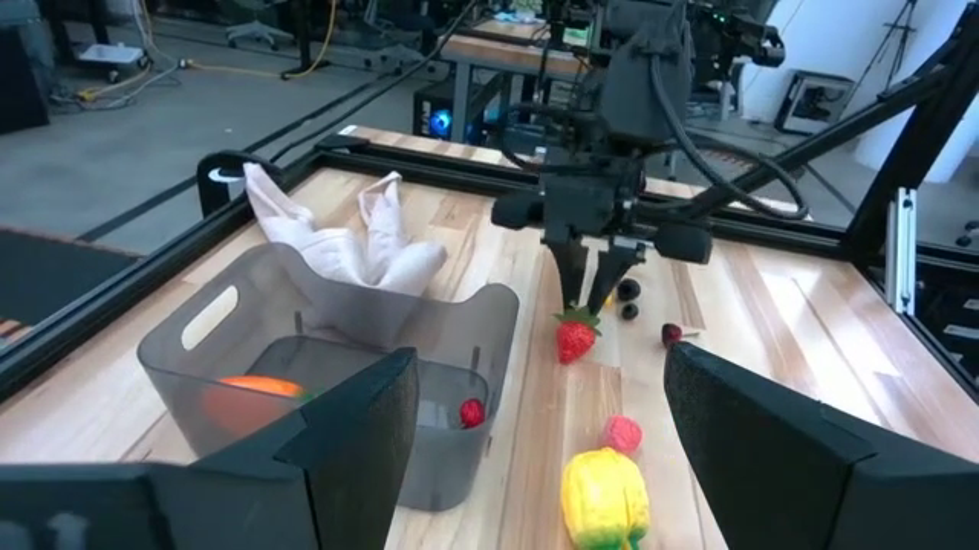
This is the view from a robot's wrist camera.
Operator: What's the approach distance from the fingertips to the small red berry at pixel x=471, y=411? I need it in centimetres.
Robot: 18.4 centimetres.
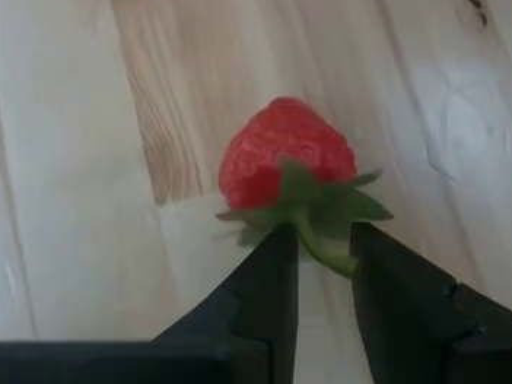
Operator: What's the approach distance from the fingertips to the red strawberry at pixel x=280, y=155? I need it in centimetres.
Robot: 0.8 centimetres.
